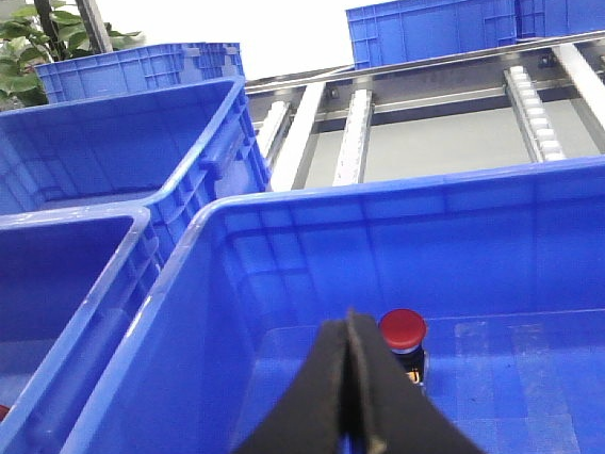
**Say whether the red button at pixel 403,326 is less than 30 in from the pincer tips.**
Yes.

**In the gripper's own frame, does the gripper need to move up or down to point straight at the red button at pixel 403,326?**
Down.

